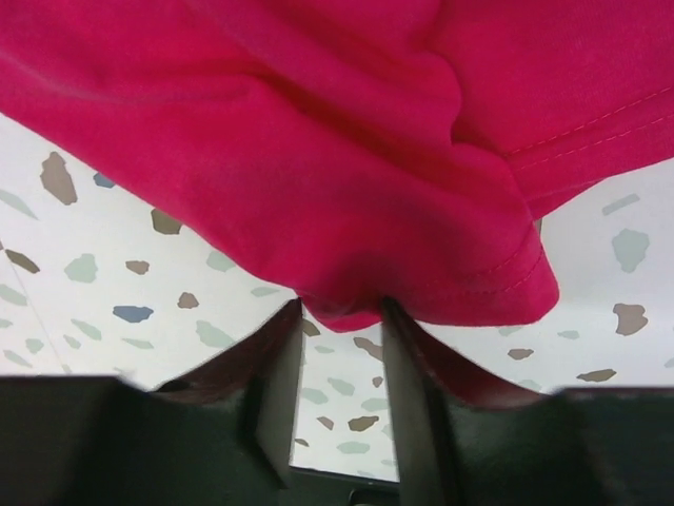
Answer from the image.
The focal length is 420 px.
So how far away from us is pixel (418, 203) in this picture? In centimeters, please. 10.8 cm
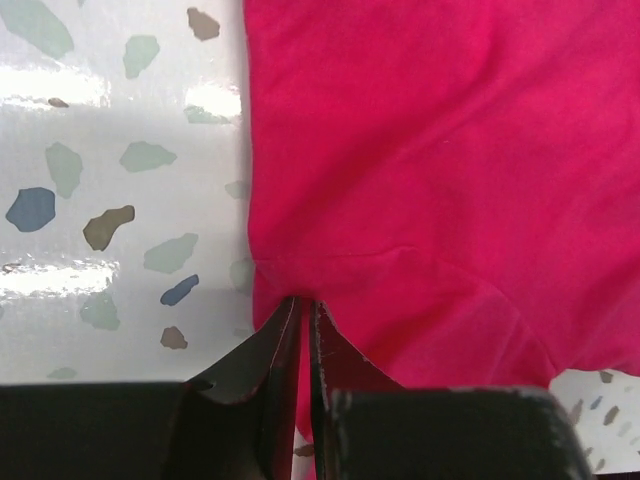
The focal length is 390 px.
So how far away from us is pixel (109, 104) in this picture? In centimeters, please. 12.5 cm
